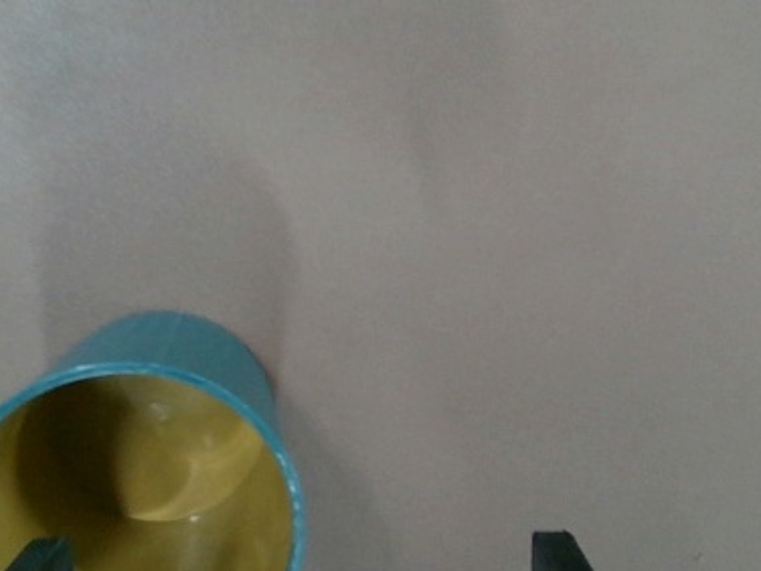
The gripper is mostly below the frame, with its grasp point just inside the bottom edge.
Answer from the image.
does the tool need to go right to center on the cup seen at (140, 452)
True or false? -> False
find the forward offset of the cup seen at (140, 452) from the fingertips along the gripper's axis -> Around 9.8 cm to go.
